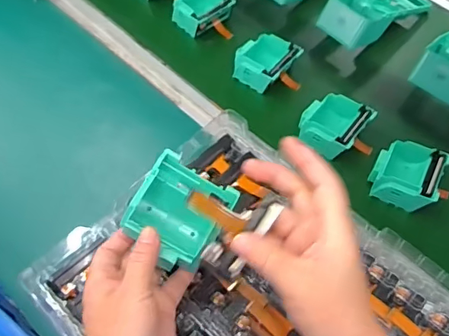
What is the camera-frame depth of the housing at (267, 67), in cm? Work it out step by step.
Edges: (281, 38), (243, 84)
Actual size across the line of sight ≈ 8.6 cm
Size in pixels = sqrt((281 - 243)^2 + (84 - 38)^2) = 60 px
Focal length ≈ 460 px
Distance = focal length * actual size / size in pixels = 460 * 8.6 / 60 = 65.9 cm
